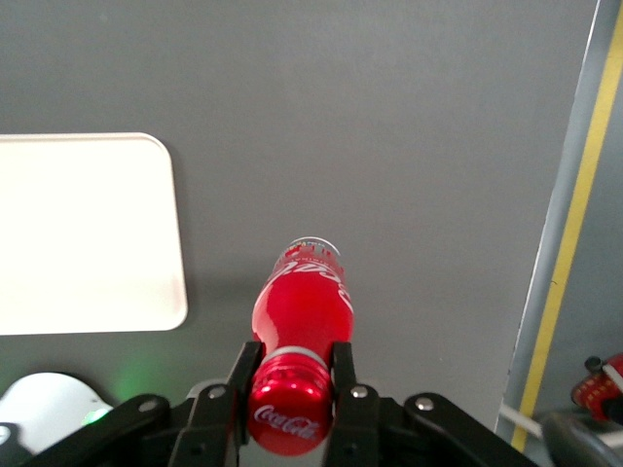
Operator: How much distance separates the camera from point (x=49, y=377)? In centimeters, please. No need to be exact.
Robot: 53 cm
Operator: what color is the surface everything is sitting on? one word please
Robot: gray
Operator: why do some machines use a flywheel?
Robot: a flywheel stores rotational energy and helps keep the machine's speed steady.
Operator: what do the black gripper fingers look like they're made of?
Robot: they look like black plastic, held together with metal screws.
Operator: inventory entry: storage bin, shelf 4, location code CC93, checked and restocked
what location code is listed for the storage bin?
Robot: it's CC93
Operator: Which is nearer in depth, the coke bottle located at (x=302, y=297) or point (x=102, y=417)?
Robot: point (x=102, y=417)
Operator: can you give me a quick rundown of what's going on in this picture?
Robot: a black gripper is reaching in from the bottom and has its fingers around a red and silver coca-cola container. a white rounded tray lies to the left on a flat surface. on the right there's a yellow stripe and part of another red object near the edge.
